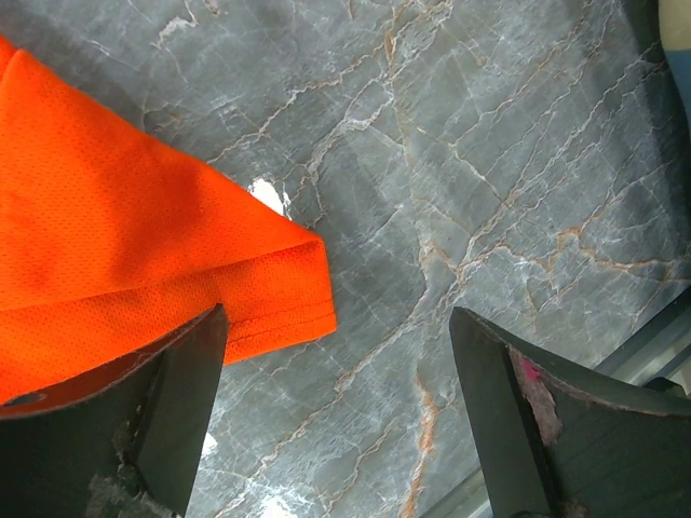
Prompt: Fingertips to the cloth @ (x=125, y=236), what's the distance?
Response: 73 mm

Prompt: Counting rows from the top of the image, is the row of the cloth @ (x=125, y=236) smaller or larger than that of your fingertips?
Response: smaller

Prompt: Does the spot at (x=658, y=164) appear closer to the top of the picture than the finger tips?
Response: yes

